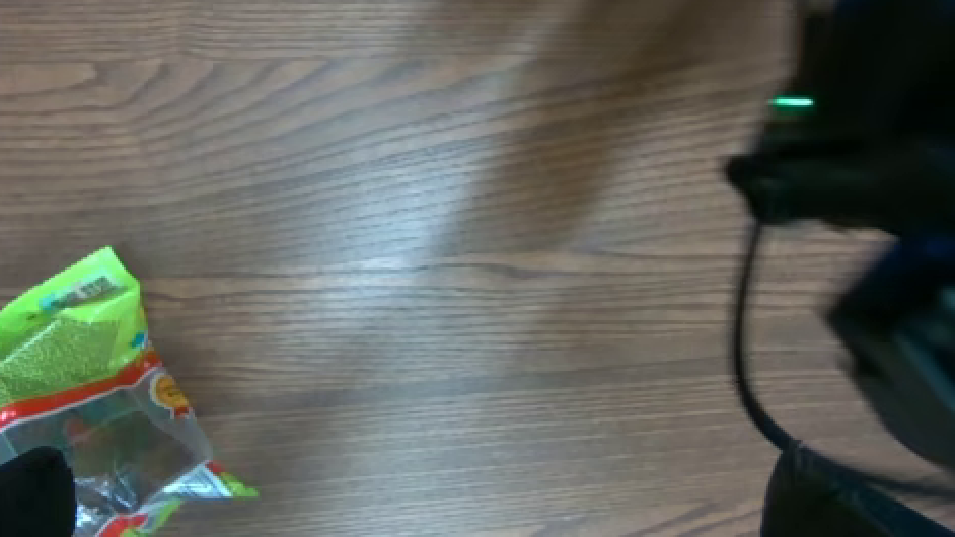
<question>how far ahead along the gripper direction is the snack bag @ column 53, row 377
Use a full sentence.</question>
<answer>Looking down the gripper's axis, the fingertips are behind the snack bag @ column 53, row 377 by 18.2 centimetres.</answer>
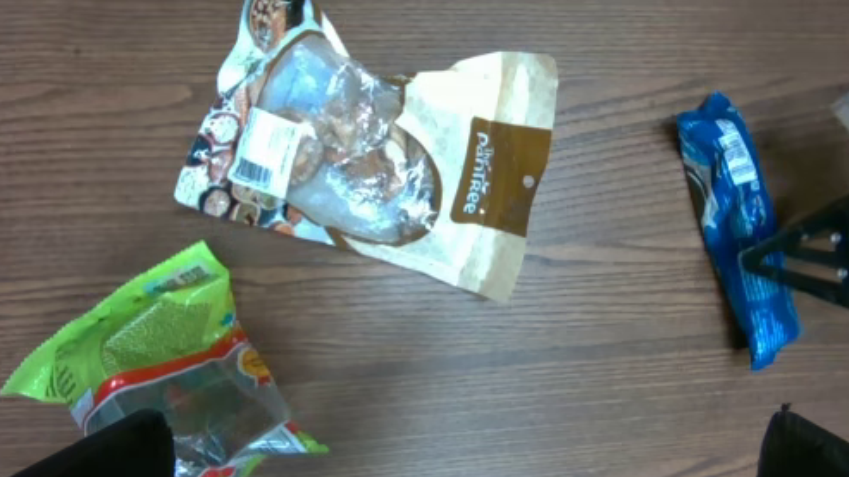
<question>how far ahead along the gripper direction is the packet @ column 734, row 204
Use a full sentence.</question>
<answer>Looking down the gripper's axis, the fingertips are behind the packet @ column 734, row 204 by 29.5 centimetres.</answer>
